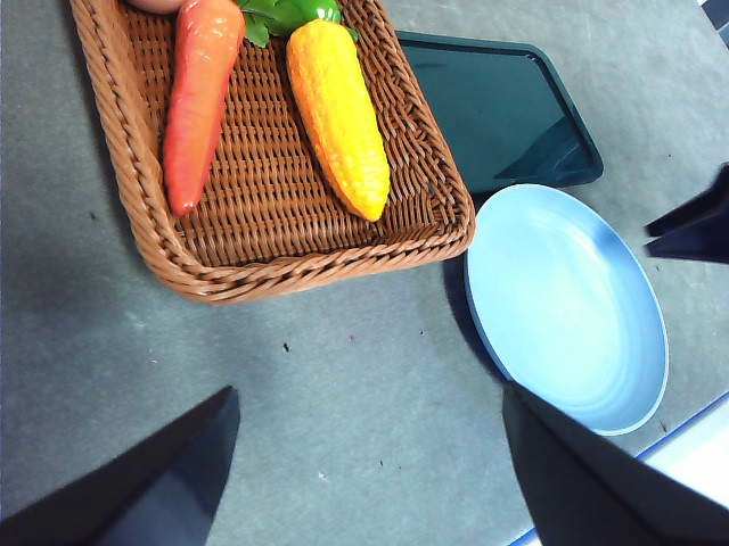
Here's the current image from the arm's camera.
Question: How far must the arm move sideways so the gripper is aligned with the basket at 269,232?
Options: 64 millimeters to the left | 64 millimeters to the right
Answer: 64 millimeters to the left

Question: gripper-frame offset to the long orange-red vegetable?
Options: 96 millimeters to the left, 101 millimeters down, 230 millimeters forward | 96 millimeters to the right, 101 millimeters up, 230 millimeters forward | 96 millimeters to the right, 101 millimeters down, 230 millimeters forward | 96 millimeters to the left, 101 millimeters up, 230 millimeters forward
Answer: 96 millimeters to the left, 101 millimeters up, 230 millimeters forward

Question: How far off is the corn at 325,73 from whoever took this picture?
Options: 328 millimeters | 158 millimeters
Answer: 328 millimeters

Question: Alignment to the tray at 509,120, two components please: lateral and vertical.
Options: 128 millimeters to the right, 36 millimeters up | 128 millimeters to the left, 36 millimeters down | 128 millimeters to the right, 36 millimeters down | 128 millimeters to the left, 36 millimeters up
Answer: 128 millimeters to the right, 36 millimeters up

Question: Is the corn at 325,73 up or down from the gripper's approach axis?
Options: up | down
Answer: up

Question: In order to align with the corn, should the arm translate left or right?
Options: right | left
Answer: left

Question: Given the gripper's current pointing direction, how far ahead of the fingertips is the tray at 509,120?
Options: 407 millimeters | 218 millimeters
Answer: 407 millimeters

